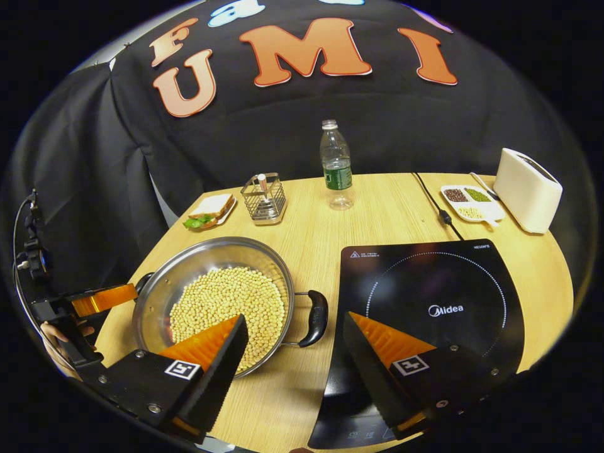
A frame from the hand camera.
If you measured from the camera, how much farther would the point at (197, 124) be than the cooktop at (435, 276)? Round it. Something like 36 cm.
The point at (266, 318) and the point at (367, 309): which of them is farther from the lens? The point at (266, 318) is farther.
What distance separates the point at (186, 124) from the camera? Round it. It's roughly 59 cm from the lens.
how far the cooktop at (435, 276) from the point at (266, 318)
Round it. roughly 25 cm
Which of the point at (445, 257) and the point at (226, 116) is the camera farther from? That would be the point at (226, 116).
